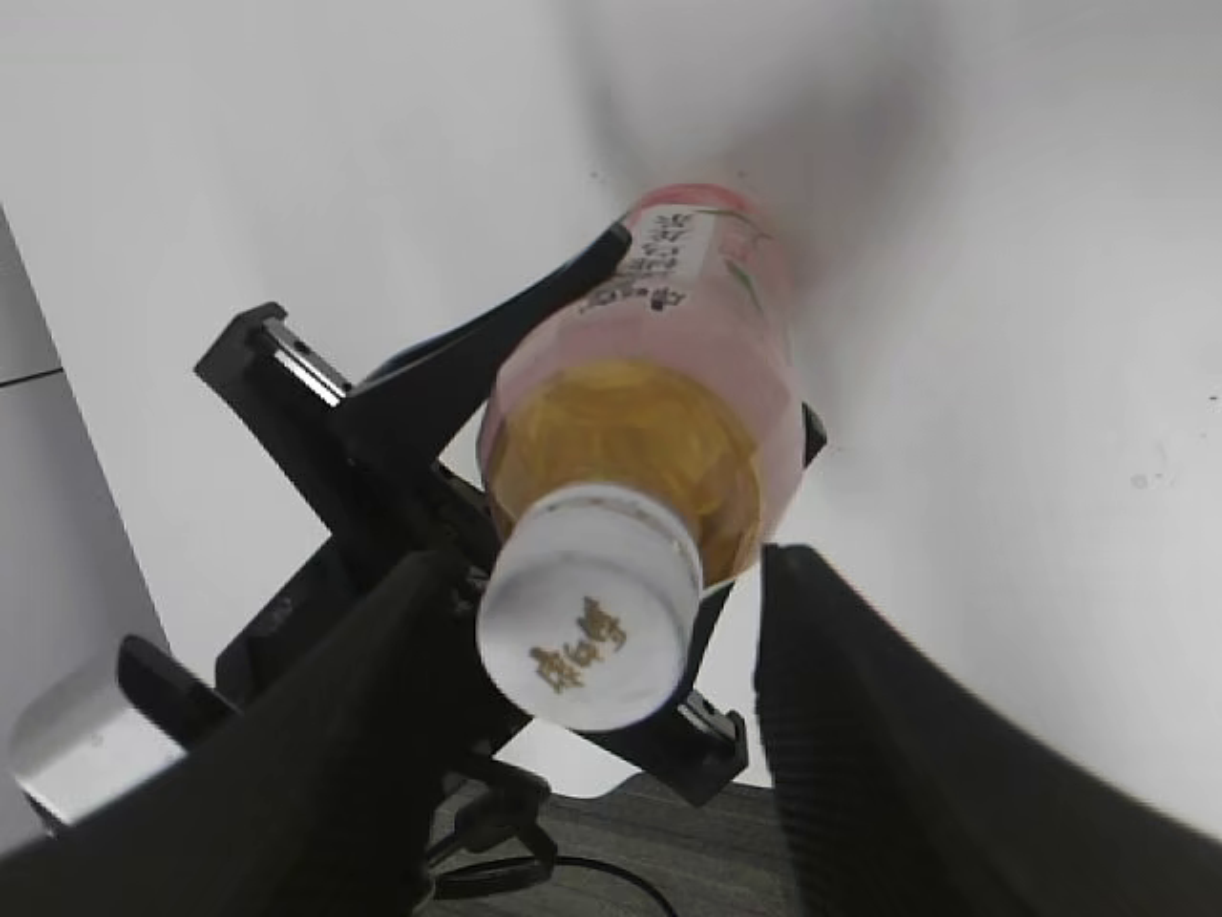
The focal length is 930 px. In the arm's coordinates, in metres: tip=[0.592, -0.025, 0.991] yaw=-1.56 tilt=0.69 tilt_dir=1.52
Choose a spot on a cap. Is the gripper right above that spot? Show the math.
Cap: at (587, 608)
Spot straight below the gripper: (669, 575)
Offset right in the picture ≈ -0.007 m
Offset up in the picture ≈ -0.004 m
Picture right, in the arm's axes = (cos(yaw), sin(yaw)) = (cos(-1.56), sin(-1.56)) = (0.011, -1.000)
Picture up, in the arm's axes = (-sin(yaw), cos(yaw)) = (1.000, 0.011)
Move = offset right × picture right + offset up × picture up = -0.007 × (0.011, -1.000) + (-0.004) × (1.000, 0.011) = (-0.004, 0.007) m
Goal = tip + move = (0.592, -0.025) + (-0.004, 0.007) = (0.588, -0.018) m
Length of the move = √((-0.004)² + 0.007²) = 0.008 m
Lined up (within 0.02 m)? 0.008 < 0.02, so yes
